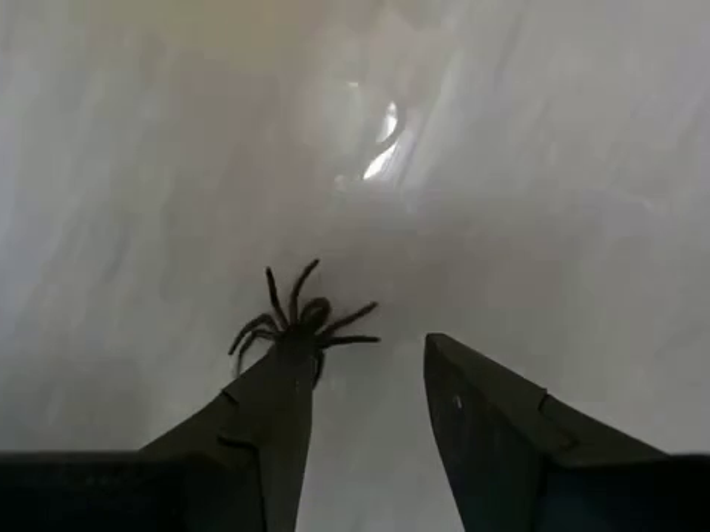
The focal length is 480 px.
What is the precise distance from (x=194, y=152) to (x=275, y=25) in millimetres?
31

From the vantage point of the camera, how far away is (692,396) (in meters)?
0.143

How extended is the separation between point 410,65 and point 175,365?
0.283ft

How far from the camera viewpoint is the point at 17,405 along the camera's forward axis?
10.5cm

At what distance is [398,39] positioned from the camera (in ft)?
0.335

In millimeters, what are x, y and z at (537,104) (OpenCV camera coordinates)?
(41, -37, 112)

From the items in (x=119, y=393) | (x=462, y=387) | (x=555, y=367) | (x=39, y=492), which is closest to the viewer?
(x=39, y=492)

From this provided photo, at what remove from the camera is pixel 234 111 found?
0.099 metres

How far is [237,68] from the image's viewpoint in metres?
0.097

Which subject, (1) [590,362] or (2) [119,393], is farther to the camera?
(1) [590,362]

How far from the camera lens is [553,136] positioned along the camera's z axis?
0.375 feet

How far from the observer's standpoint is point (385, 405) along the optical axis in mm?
124

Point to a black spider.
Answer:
(301, 328)

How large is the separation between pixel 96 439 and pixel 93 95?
0.259 feet

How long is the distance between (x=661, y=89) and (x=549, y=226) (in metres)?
0.041

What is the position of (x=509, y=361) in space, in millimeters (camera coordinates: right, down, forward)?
(40, 25, 128)

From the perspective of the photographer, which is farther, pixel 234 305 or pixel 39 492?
pixel 234 305

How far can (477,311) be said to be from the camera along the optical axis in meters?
0.122
